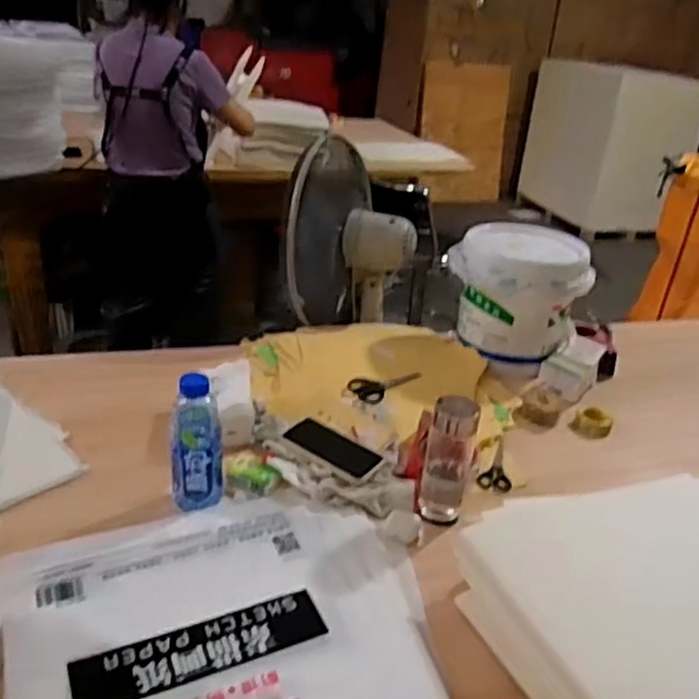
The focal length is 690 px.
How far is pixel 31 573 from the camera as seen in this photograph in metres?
0.789

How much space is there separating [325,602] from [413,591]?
0.113 metres

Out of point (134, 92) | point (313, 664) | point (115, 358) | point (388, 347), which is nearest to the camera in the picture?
point (313, 664)

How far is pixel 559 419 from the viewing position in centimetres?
123.3

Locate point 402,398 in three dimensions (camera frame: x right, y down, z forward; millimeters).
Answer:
(93, 87, 1226)

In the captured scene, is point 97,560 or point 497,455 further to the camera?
point 497,455

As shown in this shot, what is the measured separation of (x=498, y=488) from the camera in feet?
3.484

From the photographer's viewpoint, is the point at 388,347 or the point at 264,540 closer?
the point at 264,540

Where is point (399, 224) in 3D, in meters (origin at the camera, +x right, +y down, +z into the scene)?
(0.102, -0.255, 1.422)

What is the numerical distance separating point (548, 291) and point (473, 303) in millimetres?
144

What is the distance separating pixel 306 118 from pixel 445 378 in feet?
6.231

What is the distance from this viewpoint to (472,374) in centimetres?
128.5

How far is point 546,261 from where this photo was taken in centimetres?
129.2

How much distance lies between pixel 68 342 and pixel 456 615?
7.243 ft

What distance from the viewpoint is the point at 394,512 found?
97.5 centimetres

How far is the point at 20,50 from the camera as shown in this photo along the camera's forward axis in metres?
2.144

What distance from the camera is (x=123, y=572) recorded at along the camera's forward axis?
0.835 m

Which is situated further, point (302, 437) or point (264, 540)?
point (302, 437)

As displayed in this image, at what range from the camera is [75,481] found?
987 millimetres

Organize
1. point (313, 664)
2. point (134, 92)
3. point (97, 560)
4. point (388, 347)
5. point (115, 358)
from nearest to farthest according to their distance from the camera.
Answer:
point (313, 664)
point (97, 560)
point (115, 358)
point (388, 347)
point (134, 92)

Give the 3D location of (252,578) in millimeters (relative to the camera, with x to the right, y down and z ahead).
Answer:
(-119, 283, 854)

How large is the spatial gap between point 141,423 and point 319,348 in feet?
1.201

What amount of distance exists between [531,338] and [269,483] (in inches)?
23.89
